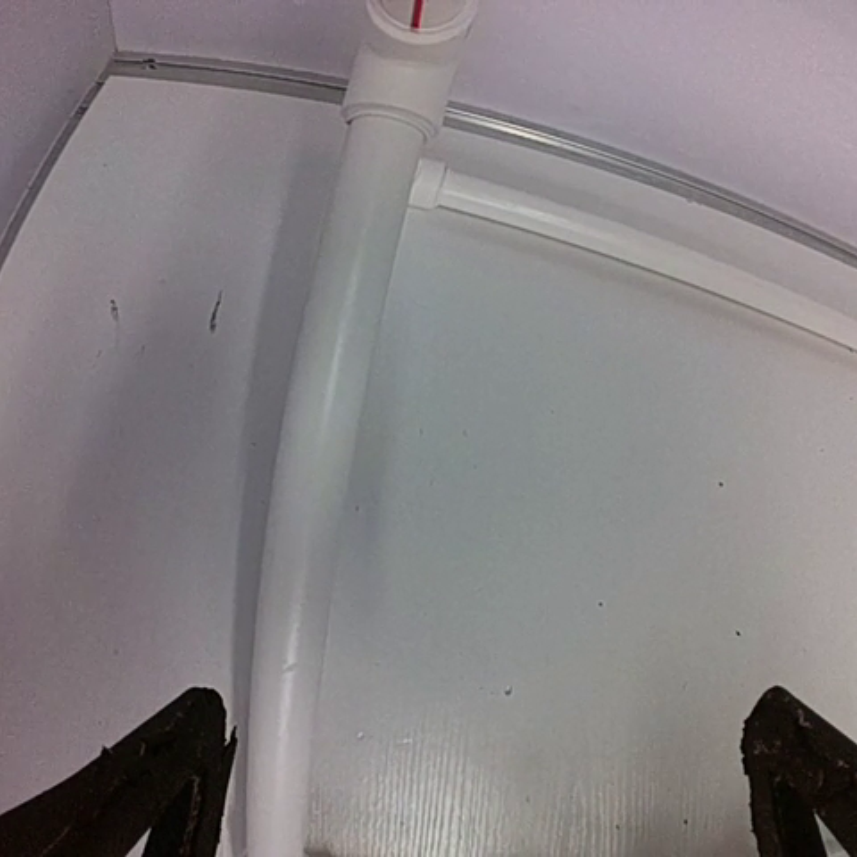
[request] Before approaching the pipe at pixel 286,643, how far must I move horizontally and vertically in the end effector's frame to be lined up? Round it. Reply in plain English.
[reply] Move 7cm to the left and 7cm down.
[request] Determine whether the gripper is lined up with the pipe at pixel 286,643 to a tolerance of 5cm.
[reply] no
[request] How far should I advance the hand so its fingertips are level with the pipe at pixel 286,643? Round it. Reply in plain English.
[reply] About 8cm, forward only.
